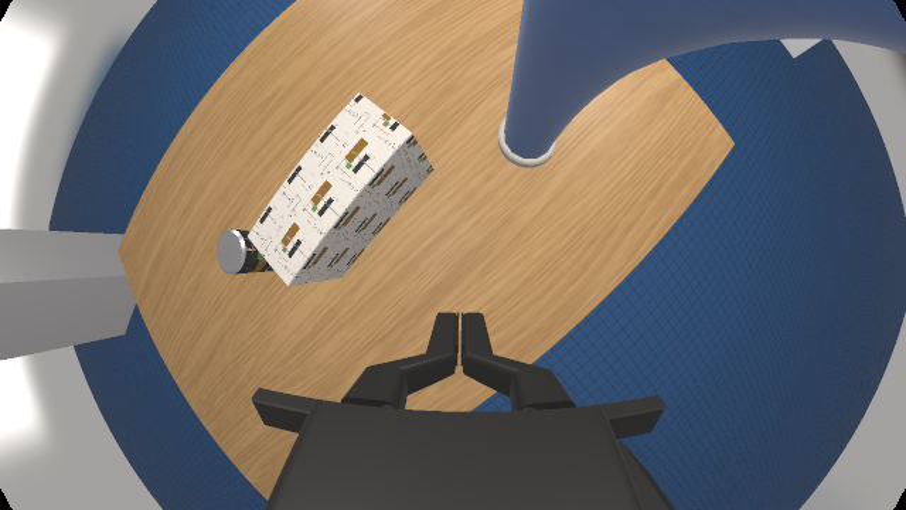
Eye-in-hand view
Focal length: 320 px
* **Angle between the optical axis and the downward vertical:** 5 deg
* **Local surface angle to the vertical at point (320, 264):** 0 deg
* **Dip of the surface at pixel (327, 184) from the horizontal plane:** 0 deg
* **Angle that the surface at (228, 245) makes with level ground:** 0 deg
